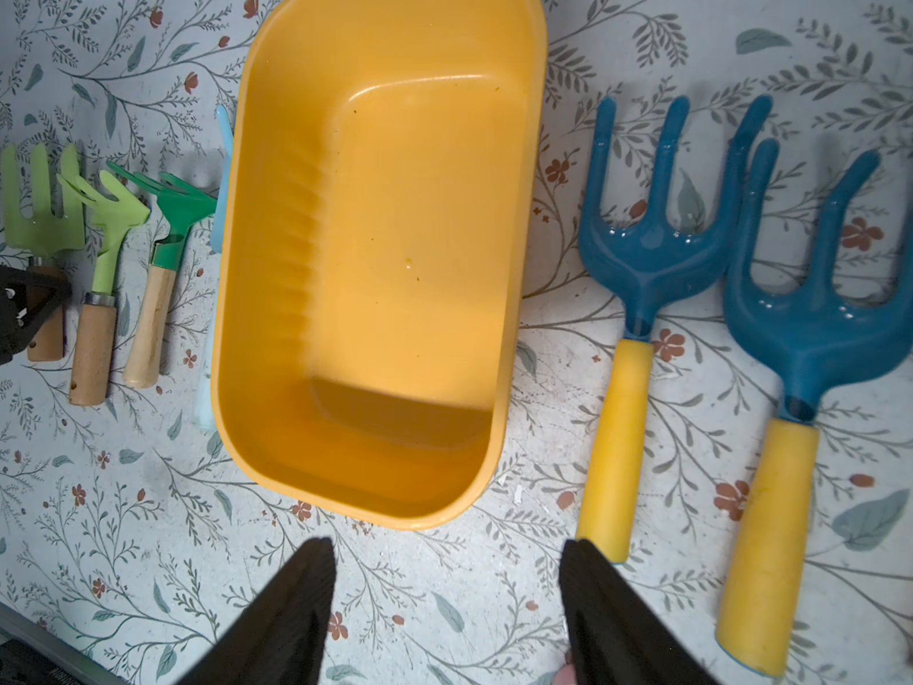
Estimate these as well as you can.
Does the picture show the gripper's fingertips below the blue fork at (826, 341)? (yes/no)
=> Yes
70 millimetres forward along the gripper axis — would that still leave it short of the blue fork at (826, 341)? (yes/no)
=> Yes
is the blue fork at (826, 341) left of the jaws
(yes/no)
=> No
